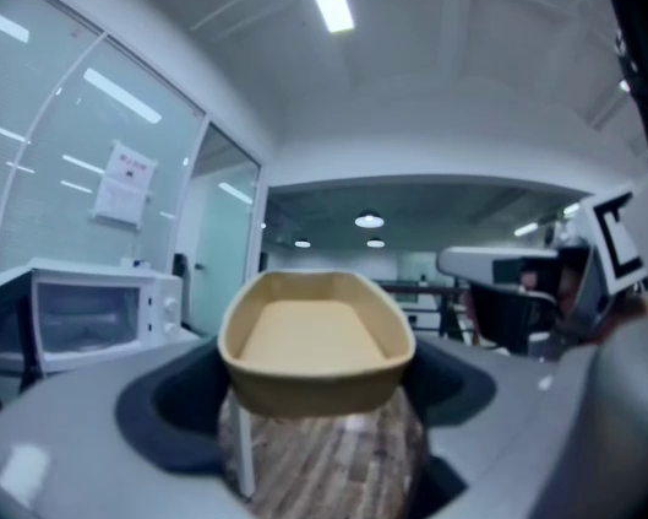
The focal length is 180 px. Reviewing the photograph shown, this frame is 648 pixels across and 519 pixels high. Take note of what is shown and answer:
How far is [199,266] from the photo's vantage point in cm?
210.9

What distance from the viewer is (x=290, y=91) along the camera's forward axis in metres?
1.977

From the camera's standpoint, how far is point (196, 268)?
2.119m

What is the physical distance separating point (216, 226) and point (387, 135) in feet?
7.507

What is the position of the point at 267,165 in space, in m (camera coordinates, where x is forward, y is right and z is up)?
(2.093, -0.706, 1.189)

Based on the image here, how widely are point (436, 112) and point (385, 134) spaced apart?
738 mm

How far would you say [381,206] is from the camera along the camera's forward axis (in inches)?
189.61

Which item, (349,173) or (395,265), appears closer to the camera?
(349,173)

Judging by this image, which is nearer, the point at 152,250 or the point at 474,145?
the point at 152,250

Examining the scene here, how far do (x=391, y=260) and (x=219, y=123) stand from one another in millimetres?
5270

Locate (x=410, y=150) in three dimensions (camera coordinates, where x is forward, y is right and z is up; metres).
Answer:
(1.697, 0.947, 1.154)

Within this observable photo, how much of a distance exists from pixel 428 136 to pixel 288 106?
6.739 ft

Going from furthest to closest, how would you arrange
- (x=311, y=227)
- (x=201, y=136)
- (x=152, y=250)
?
(x=311, y=227) → (x=201, y=136) → (x=152, y=250)

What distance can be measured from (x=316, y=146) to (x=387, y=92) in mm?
1236

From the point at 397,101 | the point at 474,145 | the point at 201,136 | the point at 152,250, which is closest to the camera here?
the point at 152,250

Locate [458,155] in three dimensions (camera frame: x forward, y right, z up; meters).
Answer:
(1.542, 1.438, 1.070)

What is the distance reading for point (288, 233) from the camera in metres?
5.375

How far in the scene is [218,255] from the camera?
200.3cm

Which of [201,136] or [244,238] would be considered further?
[244,238]

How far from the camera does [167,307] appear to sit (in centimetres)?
42.7

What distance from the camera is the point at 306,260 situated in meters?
6.086

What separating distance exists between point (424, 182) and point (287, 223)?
4139mm

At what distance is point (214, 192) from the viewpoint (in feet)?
6.083
